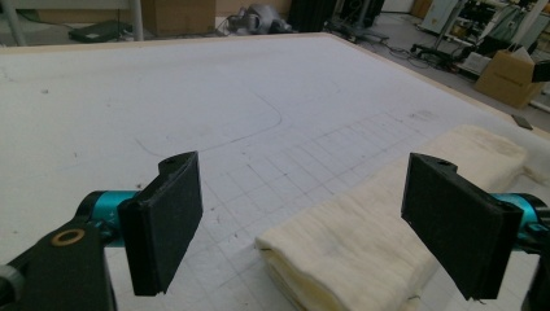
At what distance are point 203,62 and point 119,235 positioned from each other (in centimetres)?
34.0

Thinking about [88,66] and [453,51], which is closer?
[88,66]

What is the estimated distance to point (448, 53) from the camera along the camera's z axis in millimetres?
3201

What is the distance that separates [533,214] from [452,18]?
4218 mm

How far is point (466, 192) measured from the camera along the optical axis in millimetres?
71

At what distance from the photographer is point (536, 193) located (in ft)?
0.93

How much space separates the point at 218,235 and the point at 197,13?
2.49 meters

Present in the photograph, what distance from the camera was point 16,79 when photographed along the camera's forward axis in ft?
0.86

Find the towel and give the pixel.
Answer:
[363,239]

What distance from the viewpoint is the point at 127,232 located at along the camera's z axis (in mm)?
65

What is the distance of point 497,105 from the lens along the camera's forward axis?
244.6cm

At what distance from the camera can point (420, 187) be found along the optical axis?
0.298 ft

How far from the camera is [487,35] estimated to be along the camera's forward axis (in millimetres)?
2935

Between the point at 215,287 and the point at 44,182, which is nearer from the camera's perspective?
the point at 215,287

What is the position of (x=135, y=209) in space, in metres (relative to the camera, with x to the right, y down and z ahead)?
(-0.032, 0.012, 0.064)

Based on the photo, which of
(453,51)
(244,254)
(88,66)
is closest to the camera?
(244,254)

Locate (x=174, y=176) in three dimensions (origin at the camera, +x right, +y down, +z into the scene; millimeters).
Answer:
(-29, 6, 80)

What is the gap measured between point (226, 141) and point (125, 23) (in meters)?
2.25
